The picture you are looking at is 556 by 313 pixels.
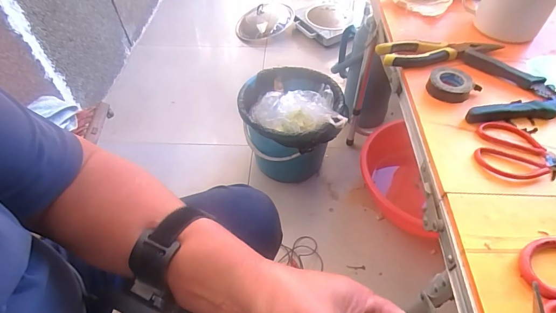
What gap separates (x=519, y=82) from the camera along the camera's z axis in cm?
45.0

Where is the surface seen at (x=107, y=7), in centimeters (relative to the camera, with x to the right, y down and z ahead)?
(-69.3, -60.3, 134.5)

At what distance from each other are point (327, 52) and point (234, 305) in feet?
4.538

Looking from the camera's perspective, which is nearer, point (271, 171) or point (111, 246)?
point (111, 246)

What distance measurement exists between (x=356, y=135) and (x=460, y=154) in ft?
2.281

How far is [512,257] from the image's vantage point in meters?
0.306

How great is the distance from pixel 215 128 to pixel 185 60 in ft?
1.810

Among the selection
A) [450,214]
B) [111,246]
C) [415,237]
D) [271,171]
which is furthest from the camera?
[271,171]

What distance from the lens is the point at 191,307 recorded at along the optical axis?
0.263m

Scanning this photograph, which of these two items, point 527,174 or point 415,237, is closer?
point 527,174

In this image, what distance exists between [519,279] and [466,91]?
23.7cm

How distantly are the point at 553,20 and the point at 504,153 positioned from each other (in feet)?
1.075

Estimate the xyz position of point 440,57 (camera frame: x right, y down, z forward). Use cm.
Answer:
(24.1, -14.6, 48.9)

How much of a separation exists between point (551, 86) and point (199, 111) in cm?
106.3

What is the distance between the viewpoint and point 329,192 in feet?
3.264

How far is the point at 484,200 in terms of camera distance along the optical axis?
343 mm

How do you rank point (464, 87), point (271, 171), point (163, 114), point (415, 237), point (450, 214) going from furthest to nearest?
point (163, 114) > point (271, 171) > point (415, 237) > point (464, 87) > point (450, 214)

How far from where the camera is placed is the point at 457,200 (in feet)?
1.127

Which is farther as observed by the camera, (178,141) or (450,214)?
(178,141)

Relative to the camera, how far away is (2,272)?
8.26 inches

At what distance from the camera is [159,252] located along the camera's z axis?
26.1cm

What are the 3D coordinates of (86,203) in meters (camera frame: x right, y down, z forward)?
(-0.164, 0.040, 0.284)

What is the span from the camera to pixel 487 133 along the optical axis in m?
0.397
